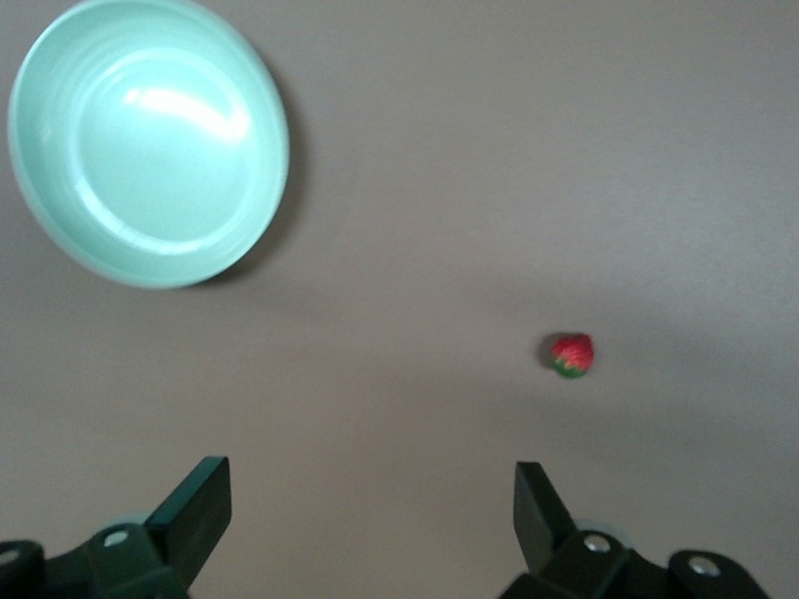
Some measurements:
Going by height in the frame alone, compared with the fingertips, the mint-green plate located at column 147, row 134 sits higher.
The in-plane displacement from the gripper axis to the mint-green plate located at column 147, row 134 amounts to 7.1 inches to the left and 6.8 inches up.
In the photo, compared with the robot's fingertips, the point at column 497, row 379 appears higher.
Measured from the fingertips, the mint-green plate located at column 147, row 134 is 12.8 inches away.
